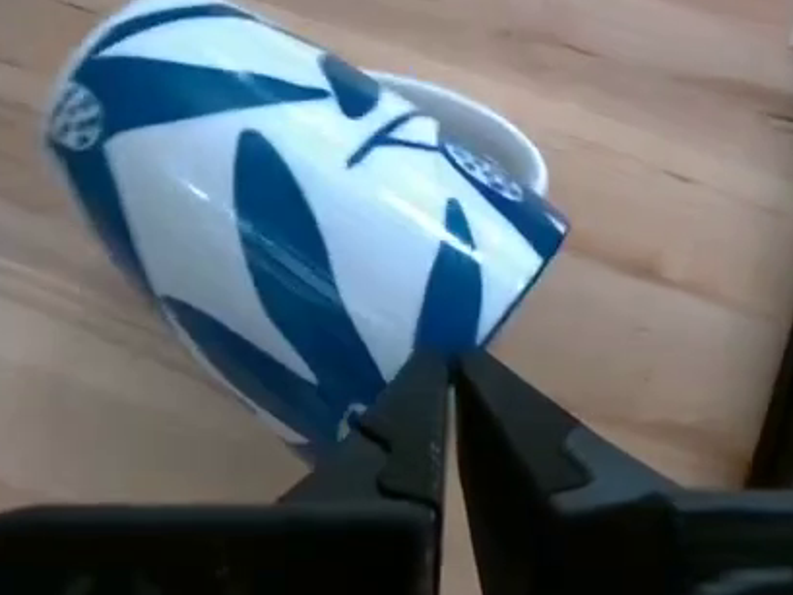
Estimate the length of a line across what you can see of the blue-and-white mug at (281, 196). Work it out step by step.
Physical size ≈ 6.9 cm
Edge pixels: (171, 320), (381, 85)
Size in pixels = √((381 − 171)² + (320 − 85)²) = 315 px
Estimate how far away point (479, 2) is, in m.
0.212
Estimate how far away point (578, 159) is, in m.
0.209
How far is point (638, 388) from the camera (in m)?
0.204
